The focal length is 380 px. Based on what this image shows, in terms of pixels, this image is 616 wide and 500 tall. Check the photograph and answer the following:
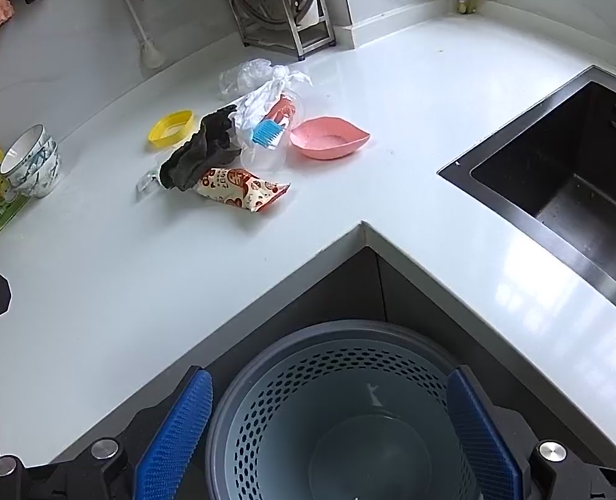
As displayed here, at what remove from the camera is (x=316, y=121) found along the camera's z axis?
433 millimetres

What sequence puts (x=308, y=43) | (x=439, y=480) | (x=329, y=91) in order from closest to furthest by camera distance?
(x=439, y=480)
(x=329, y=91)
(x=308, y=43)

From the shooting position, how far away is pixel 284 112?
402 mm

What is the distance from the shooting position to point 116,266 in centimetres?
39.4

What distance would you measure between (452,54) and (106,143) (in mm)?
620

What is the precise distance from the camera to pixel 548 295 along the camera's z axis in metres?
0.253

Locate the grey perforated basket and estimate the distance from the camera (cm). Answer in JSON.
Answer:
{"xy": [345, 455], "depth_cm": 50.0}

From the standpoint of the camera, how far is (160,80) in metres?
0.680

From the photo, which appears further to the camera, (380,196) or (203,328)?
(380,196)

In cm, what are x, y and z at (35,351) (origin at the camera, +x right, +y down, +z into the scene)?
(-32.7, 11.0, 35.2)

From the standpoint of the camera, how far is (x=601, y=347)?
214 millimetres

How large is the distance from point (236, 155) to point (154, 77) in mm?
432

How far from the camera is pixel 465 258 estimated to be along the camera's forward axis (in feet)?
0.963

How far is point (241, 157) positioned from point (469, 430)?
37.8cm

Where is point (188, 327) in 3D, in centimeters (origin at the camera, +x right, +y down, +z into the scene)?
(-10.7, 6.7, 31.8)

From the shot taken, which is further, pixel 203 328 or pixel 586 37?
pixel 586 37

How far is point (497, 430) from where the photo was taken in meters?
0.074

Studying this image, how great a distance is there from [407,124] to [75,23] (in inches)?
24.64
